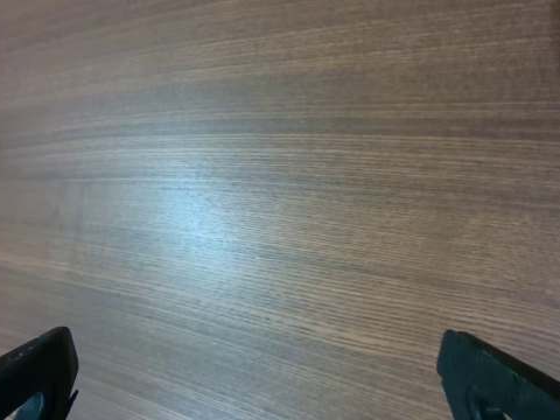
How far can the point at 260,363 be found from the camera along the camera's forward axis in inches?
10.94

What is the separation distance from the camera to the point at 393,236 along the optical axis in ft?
0.856

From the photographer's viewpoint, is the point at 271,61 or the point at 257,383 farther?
the point at 271,61

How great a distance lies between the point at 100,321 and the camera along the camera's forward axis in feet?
1.121

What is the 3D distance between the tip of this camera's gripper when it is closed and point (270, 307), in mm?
193

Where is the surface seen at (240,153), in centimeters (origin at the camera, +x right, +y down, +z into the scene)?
(-3.3, -4.8, 32.0)

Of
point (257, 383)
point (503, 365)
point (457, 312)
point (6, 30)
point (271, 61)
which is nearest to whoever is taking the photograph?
point (503, 365)

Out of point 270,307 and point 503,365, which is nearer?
point 503,365

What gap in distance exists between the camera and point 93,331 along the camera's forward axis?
0.342 meters

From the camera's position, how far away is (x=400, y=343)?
24.6 centimetres

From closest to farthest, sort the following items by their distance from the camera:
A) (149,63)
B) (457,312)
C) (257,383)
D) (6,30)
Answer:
1. (457,312)
2. (257,383)
3. (149,63)
4. (6,30)

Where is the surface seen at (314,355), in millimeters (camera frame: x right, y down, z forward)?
(24, 101, 265)

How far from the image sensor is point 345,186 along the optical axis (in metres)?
0.280

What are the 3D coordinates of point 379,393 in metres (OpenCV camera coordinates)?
(0.064, 0.118, 0.245)

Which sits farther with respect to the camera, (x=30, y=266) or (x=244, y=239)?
(x=30, y=266)

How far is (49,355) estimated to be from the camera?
0.080 metres

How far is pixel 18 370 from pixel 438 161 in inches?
10.00

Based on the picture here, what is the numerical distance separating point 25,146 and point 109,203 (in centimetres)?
16.7

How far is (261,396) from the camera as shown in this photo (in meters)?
0.273

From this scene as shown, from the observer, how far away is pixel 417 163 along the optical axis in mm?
265

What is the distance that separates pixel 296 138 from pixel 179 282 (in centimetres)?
15.6

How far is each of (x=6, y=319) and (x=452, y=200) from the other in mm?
444

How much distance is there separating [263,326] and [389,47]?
0.231m

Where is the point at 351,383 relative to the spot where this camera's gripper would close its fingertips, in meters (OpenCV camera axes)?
(0.051, 0.080, 0.158)

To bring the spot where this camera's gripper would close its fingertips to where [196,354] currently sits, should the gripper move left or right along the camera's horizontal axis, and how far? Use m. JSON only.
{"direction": "left", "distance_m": 0.063}

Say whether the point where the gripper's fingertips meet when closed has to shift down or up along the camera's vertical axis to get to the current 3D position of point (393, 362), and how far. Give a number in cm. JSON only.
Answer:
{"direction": "down", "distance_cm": 6.3}

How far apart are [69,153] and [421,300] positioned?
377 millimetres
